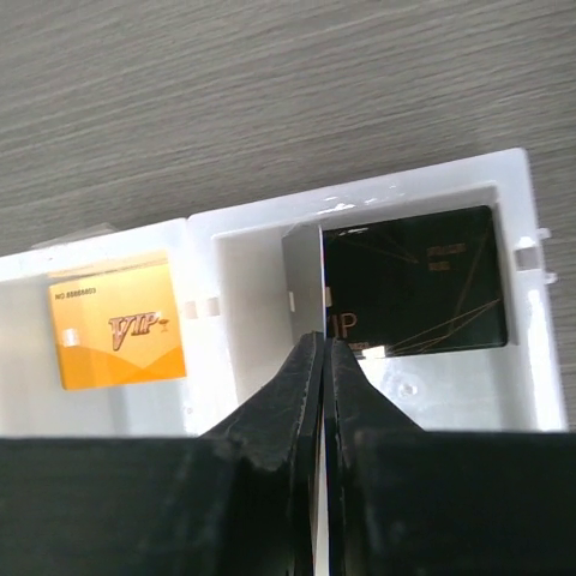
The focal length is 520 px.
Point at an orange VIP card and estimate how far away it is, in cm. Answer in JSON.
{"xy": [114, 306], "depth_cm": 25.0}
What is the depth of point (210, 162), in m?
0.277
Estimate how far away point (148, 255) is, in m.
0.208
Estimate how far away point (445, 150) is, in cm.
24.4
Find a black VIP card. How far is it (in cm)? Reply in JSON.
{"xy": [412, 267], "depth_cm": 20.8}
